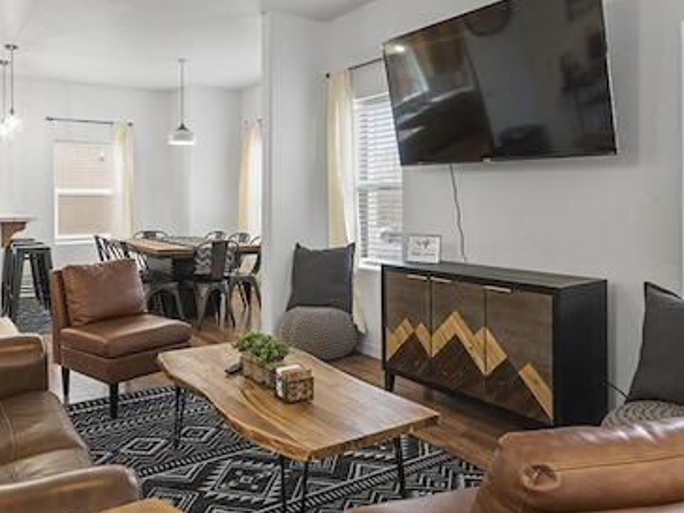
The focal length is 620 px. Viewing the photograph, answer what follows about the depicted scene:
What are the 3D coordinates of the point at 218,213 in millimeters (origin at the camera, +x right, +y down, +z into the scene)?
(-1737, -612, 8548)

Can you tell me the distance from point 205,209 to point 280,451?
6.77 metres

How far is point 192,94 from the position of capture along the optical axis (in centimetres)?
803

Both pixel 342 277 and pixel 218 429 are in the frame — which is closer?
pixel 218 429

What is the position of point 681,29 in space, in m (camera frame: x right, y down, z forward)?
(1.53, -1.04, 2.87)

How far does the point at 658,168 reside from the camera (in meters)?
3.01

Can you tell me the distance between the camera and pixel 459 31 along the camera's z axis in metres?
3.53

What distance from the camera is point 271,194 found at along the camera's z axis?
16.2 feet

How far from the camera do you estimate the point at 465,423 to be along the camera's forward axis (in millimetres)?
3481

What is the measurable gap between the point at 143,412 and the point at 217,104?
562cm

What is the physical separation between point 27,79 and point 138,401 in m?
5.39

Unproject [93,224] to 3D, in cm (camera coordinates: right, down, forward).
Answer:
(-332, -43, 801)

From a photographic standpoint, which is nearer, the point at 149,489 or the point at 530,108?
the point at 149,489

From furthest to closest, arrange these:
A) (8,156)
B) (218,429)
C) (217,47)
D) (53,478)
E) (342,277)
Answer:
(8,156)
(217,47)
(342,277)
(218,429)
(53,478)

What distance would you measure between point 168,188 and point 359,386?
6.61 metres

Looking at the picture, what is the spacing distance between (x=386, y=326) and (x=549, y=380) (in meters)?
1.20

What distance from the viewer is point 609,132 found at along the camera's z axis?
3005mm

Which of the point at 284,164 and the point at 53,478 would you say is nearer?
the point at 53,478

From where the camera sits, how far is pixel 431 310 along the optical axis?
366cm

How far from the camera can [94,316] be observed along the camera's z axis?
3647mm

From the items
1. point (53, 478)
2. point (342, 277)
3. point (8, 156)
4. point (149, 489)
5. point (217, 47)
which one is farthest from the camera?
point (8, 156)

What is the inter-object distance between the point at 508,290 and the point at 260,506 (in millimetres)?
1587

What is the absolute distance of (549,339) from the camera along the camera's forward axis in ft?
9.94
